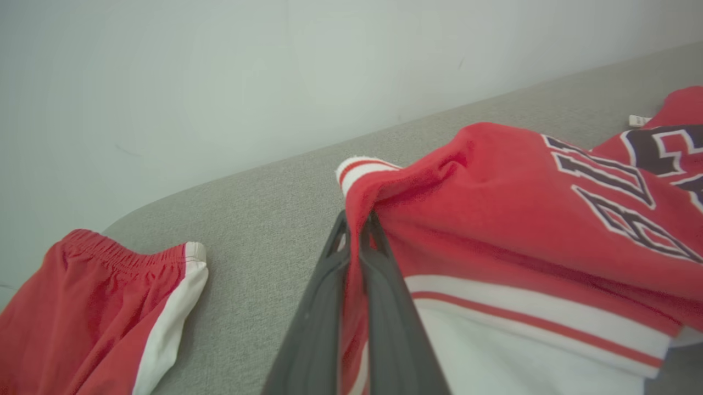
- which one closer to camera, the surface at column 247, row 79 or the cushion at column 263, row 219? Tell me briefly.
- That's the cushion at column 263, row 219.
- What is the distance between the cushion at column 263, row 219 and the surface at column 262, row 323, measured point to point? Tell me briefly.
- Roughly 10.8 cm in a straight line.
- From the camera, how far is the surface at column 158, row 260? Tell me briefly.
- About 19.0 cm.
- Let me know the depth of the surface at column 214, row 69. Tell me briefly.
- It's roughly 39.9 cm from the lens.
- Find the distance between the surface at column 185, row 206 and the camera. Tell me briefly.
- I'd estimate 32.3 cm.
- At what distance from the camera does the surface at column 479, row 83 appear? Tell me briefly.
- It's about 50.0 cm away.
